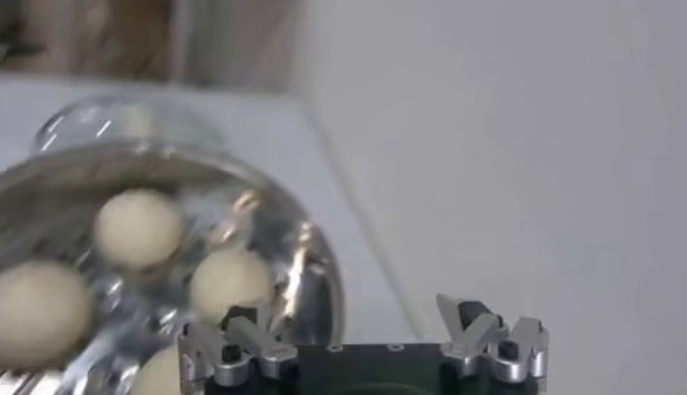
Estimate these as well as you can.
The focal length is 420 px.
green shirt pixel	Not in view.
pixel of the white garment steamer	Not in frame.
